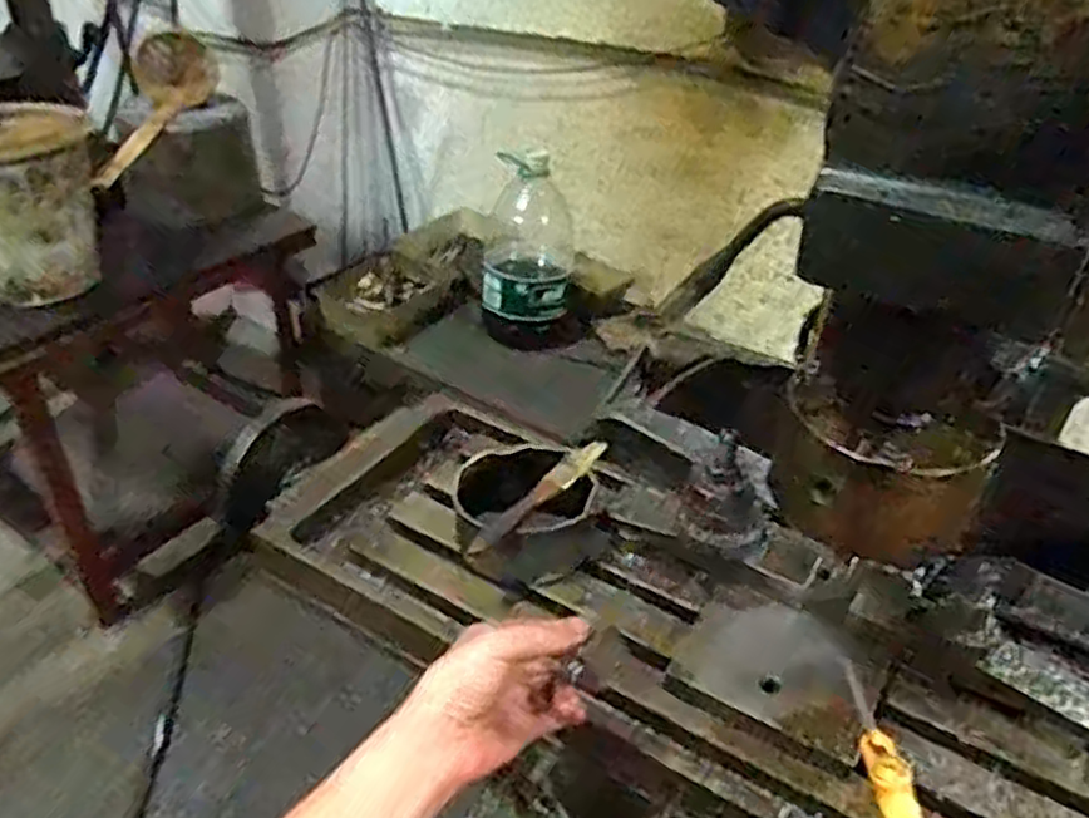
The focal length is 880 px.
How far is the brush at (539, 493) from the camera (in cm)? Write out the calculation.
Edge pixels: (469, 556), (602, 442)
True span across the view ≈ 13.2 cm
Apparent span = sqrt((602 - 469)^2 + (556 - 442)^2) = 175 px
Distance from the camera = focal length * true span / apparent span = 880 * 13.2 / 175 = 66.4 cm
